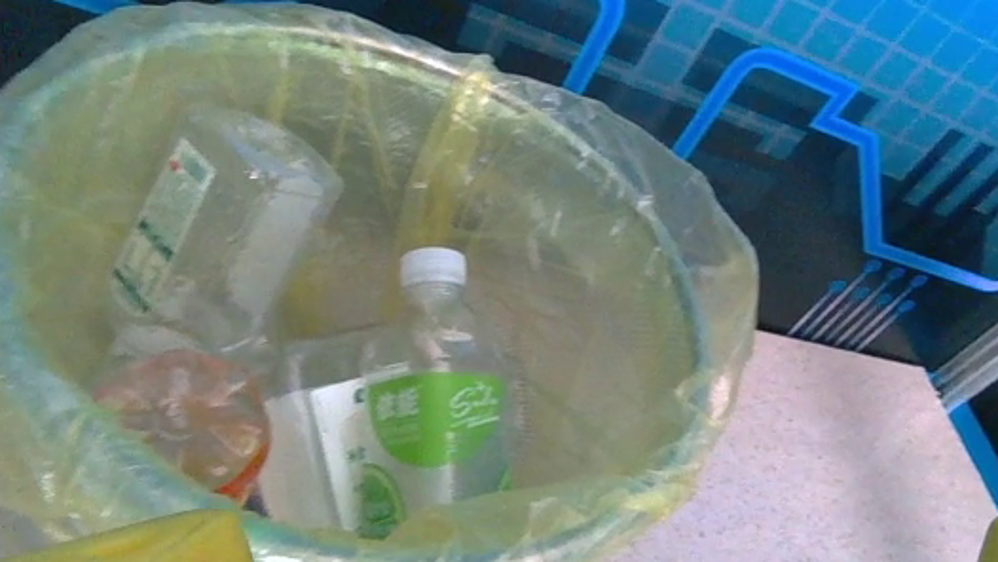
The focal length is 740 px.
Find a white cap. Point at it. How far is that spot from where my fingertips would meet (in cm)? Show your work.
Where the fingertips would meet: at (611, 551), depth ≈ 9.3 cm
White cap: at (435, 262), depth ≈ 36.3 cm
Forward = object depth − fingertip depth = 36.3 − 9.3 = 27.0 cm
Right of the fingertips ≈ -8.3 cm
Down from the fingertips ≈ -4.2 cm
Straight-line distance = √(forward² + right² + down²) = √(27.0² + (-8.3)² + (-4.2)²) = 28.6 cm
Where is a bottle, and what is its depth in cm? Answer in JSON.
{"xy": [241, 196], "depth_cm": 29.5}
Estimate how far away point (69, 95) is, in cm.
24.5
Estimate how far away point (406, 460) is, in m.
0.320
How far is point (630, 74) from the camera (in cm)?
57.7
